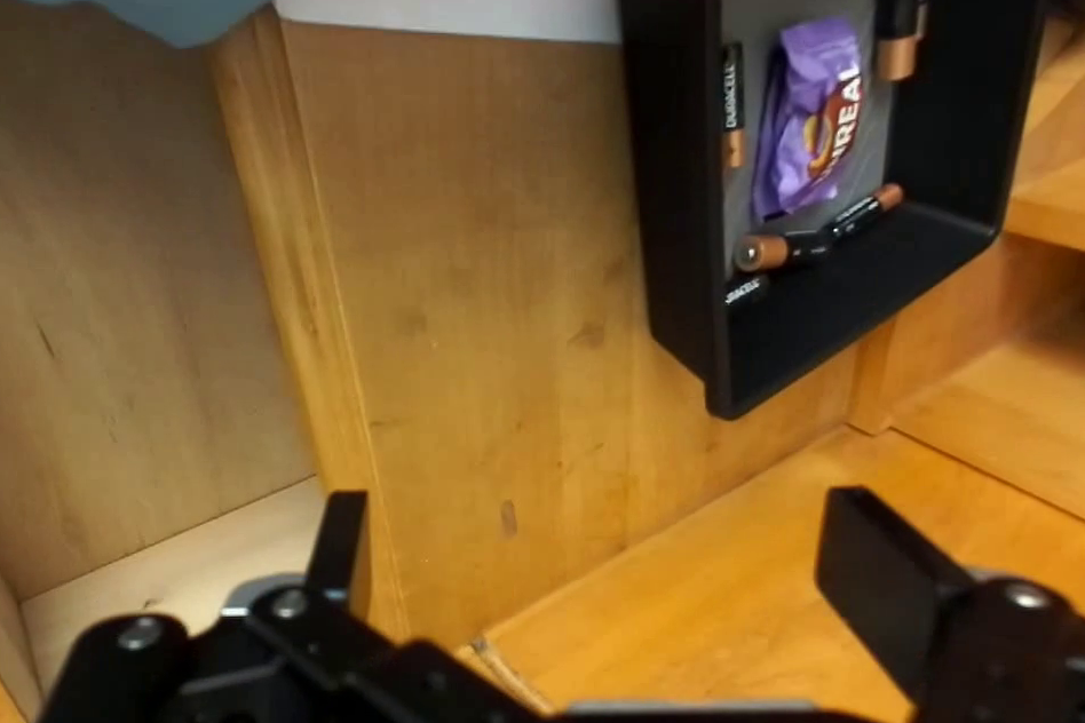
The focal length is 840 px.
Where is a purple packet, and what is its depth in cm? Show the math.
Location: (810, 121)
Endpoints: (763, 113), (856, 128)
Span in pixels = sqrt((856 - 763)^2 + (128 - 113)^2) = 94 px
Physical span: about 3.6 cm
Depth = focal length * physical span / span in pixels = 840 * 3.6 / 94 = 32.2 cm
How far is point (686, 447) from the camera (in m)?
0.392
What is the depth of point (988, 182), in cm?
35.8
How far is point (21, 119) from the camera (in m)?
0.330
